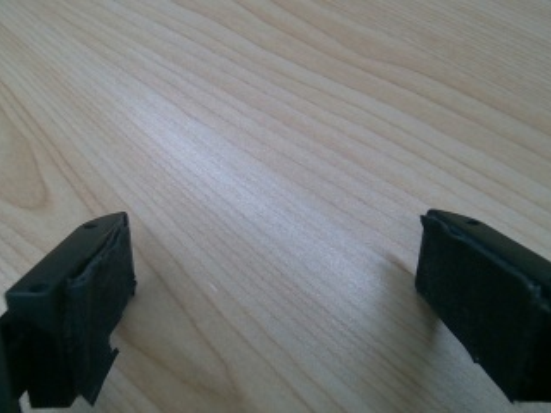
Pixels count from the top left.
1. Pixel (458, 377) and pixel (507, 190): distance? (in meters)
0.063 meters.
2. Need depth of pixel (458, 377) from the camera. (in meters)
0.099 meters.
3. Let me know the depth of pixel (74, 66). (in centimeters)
14.1 centimeters.
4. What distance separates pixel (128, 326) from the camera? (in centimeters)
9.7 centimeters.
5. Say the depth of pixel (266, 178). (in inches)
4.8 inches.
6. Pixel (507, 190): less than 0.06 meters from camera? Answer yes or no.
No.
